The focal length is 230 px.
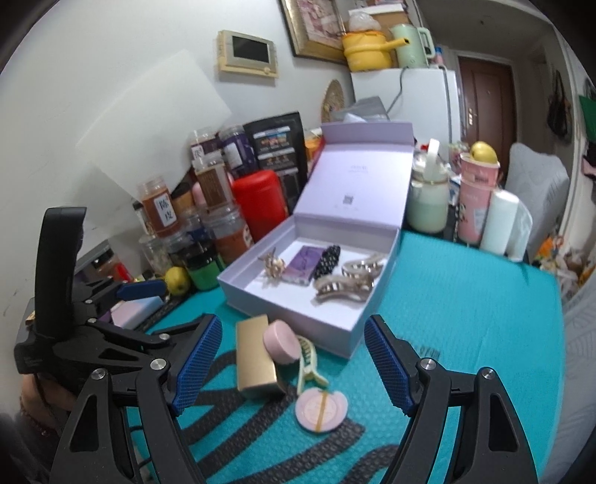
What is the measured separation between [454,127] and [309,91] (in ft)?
2.13

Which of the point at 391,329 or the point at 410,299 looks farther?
the point at 410,299

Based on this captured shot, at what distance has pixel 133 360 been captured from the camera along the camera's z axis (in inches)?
4.03

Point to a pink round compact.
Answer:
(281, 342)

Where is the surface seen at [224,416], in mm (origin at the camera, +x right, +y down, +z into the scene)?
(-80, 191, 213)

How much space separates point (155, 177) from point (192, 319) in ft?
0.88

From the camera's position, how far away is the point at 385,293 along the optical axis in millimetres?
326

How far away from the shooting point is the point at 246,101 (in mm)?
584

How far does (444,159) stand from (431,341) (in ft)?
3.09

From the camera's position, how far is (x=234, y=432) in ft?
0.64

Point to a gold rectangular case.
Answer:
(255, 357)

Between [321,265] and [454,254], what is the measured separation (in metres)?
0.25

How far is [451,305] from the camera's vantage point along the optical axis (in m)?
0.27

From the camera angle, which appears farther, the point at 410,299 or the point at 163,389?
the point at 410,299

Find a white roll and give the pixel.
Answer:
(501, 219)

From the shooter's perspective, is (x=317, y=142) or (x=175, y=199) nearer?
(x=175, y=199)

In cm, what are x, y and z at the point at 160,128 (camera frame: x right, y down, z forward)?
(-28.5, -27.0, 37.8)

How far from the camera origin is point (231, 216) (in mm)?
415

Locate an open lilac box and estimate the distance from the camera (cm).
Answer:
(268,309), 29.5 cm

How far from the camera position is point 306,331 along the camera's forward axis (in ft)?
0.90

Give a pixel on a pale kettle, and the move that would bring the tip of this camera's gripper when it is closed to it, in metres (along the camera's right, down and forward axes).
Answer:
[428,193], offset (0.264, -0.155, 0.253)

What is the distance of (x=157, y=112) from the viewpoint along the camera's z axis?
14.18 inches
